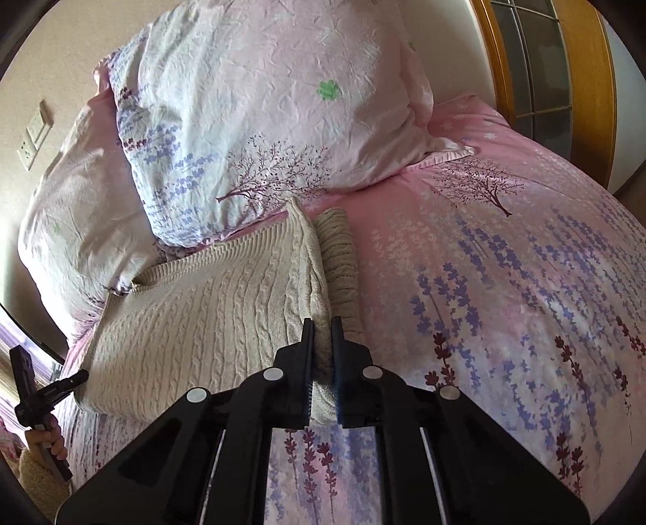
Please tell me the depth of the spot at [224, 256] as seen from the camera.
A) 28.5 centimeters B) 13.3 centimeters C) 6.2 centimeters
A) 28.5 centimeters
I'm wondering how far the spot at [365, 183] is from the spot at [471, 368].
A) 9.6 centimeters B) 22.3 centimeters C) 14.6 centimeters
B) 22.3 centimeters
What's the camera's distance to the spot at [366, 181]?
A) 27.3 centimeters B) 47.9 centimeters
A) 27.3 centimeters
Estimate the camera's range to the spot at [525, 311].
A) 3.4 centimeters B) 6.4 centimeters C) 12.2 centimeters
C) 12.2 centimeters
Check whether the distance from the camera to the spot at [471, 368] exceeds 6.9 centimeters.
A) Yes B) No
A) Yes
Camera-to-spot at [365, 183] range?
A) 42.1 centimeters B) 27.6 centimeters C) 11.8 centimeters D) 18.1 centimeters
B) 27.6 centimeters
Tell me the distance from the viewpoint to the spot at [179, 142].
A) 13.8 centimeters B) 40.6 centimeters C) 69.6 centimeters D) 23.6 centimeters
D) 23.6 centimeters
